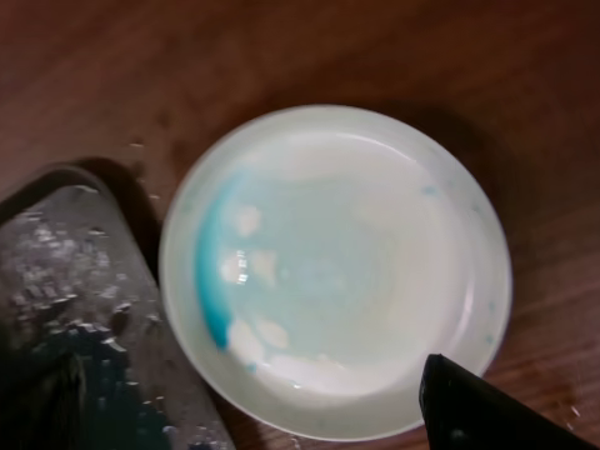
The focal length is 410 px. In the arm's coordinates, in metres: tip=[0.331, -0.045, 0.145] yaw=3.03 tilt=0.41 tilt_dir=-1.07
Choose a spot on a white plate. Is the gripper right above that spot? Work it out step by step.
White plate: at (338, 270)
Going straight down, the gripper lands at: (315, 257)
Gap right in the picture ≈ 0.014 m
Gap up in the picture ≈ -0.007 m
Picture right, in the arm's axes = (cos(yaw), sin(yaw)) = (cos(3.03), sin(3.03)) = (-0.994, 0.111)
Picture up, in the arm's axes = (-sin(yaw), cos(yaw)) = (-0.111, -0.994)
Move = gap right × picture right + gap up × picture up = 0.014 × (-0.994, 0.111) + (-0.007) × (-0.111, -0.994) = (-0.013, 0.009) m
Target = tip + move = (0.331, -0.045) + (-0.013, 0.009) = (0.318, -0.036) m
Length of the move = √((-0.013)² + 0.009²) = 0.016 m
Lined up (within 0.02 m)? 0.016 < 0.02, so yes
